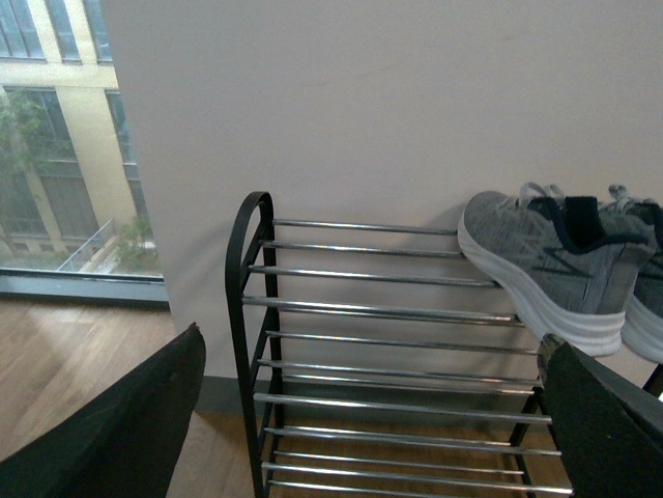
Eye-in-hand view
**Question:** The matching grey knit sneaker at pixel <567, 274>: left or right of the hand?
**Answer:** right

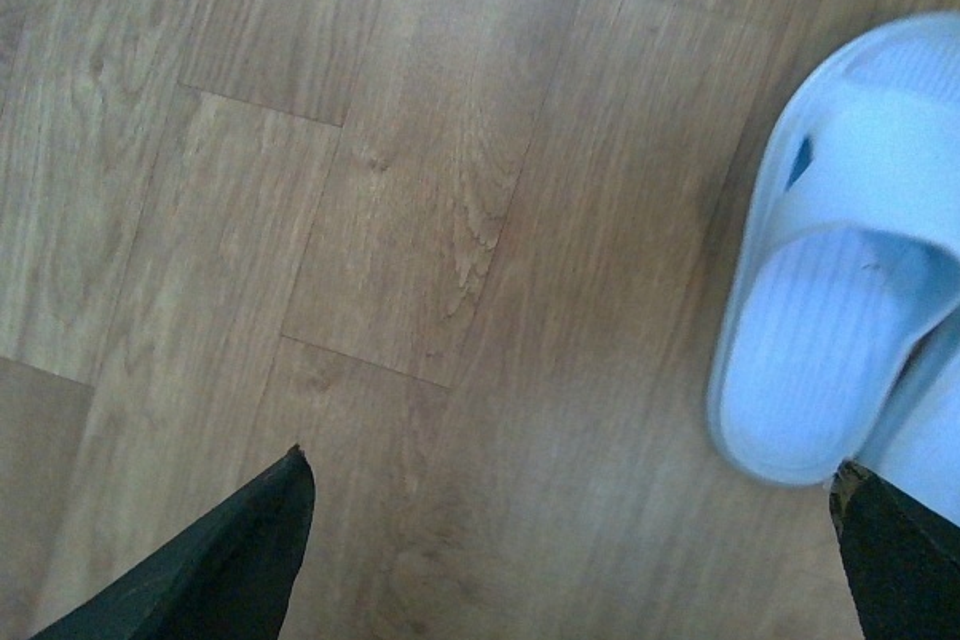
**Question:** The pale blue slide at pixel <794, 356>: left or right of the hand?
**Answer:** right

